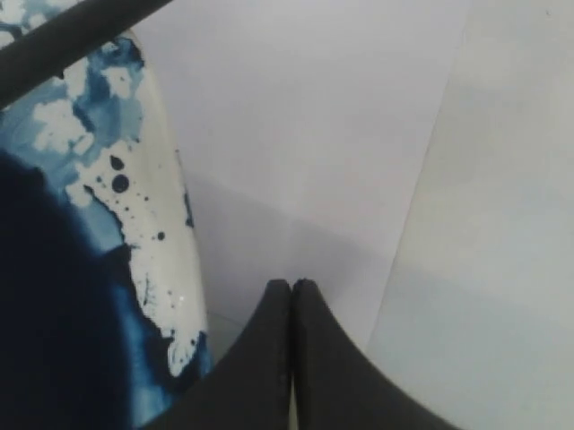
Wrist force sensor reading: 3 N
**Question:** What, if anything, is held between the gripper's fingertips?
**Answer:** Nothing visible

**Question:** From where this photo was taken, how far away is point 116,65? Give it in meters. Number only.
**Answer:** 0.119

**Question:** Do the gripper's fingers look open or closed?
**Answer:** Closed

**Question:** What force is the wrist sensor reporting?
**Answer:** The wrist sensor is reporting a force of 3 N.

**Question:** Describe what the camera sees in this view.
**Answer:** A close-up shows an object with a dark blue, light blue and white splattered pattern on the left, beside a pale, mostly blank surface. A dark bar crosses the top left corner, and dark pointed gripper fingers rise from the bottom edge. The right side is a plain, pale greyish area.

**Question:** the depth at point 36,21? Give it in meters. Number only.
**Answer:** 0.120

